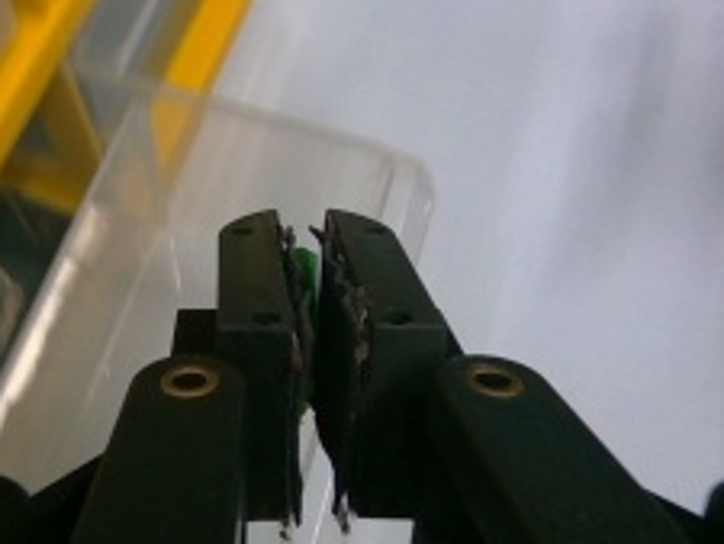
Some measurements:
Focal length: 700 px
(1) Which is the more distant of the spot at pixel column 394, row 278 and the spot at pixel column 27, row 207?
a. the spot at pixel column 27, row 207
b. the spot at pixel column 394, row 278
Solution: a
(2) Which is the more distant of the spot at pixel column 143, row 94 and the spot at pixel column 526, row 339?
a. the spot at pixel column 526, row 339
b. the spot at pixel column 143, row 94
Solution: a
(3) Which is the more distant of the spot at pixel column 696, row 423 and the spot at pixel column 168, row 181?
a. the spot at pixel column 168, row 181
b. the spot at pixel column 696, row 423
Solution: b
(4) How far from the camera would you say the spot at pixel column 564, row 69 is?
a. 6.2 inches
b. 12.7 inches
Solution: b
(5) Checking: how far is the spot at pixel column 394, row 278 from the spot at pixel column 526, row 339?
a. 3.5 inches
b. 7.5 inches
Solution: b
